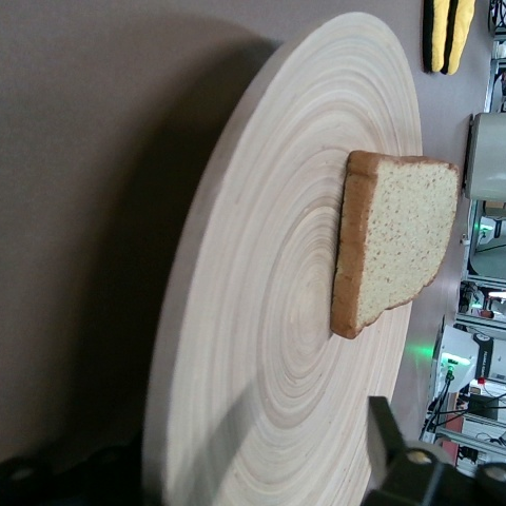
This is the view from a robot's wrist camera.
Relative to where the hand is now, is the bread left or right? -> Right
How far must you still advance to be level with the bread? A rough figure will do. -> 0.12 metres
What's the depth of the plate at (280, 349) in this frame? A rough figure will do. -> 0.20 metres
